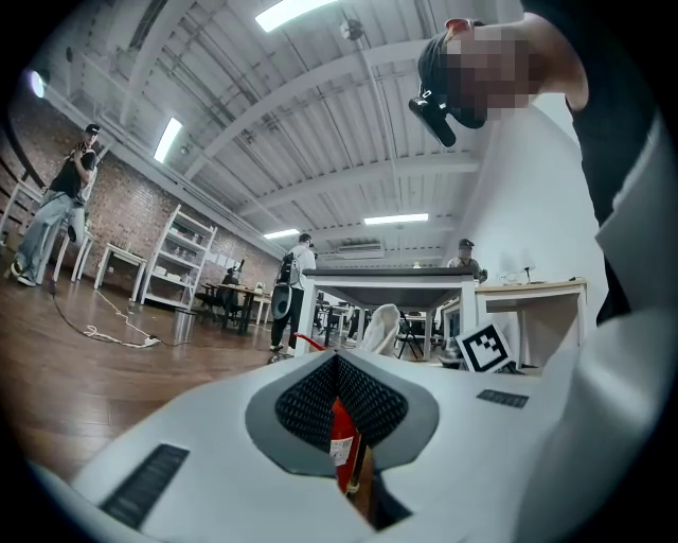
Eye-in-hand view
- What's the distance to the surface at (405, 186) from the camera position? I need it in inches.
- 104.4 in
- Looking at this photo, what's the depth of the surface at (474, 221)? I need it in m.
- 2.389 m
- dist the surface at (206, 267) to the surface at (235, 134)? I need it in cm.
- 301.9 cm
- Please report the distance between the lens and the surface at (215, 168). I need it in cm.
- 212.7 cm
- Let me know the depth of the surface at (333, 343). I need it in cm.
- 297.2 cm
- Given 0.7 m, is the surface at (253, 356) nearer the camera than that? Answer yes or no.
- no
